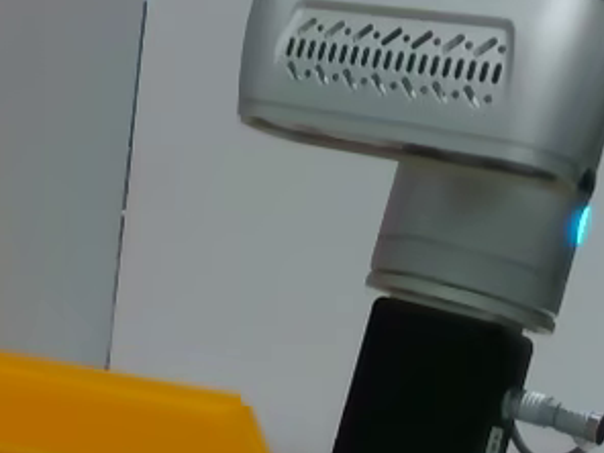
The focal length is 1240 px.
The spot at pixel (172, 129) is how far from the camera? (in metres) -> 0.892
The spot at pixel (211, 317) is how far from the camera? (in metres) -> 0.895
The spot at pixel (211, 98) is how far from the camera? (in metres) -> 0.884
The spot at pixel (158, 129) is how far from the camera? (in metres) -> 0.894
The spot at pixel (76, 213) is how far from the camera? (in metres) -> 0.831
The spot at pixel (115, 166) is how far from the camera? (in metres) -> 0.882
